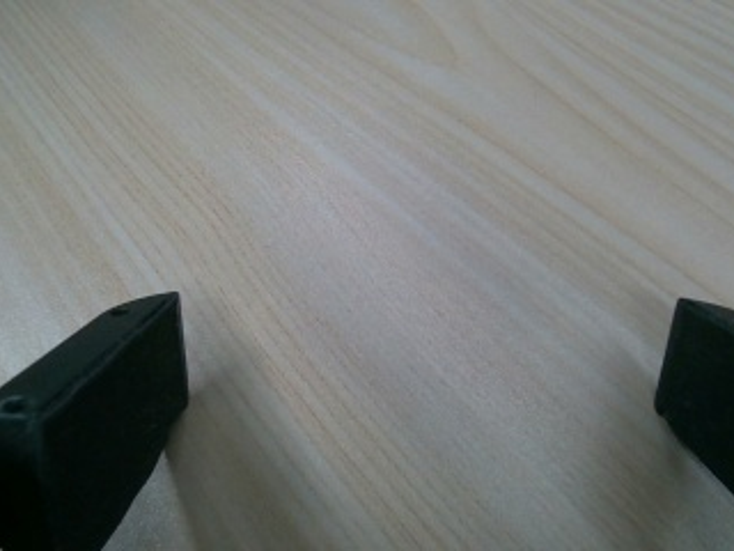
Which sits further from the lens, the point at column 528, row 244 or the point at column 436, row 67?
The point at column 436, row 67.

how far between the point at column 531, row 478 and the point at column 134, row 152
11.8 cm.

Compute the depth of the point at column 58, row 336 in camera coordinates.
10.4 cm.

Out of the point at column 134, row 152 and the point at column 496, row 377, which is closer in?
The point at column 496, row 377.

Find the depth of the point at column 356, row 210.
11.8 cm.

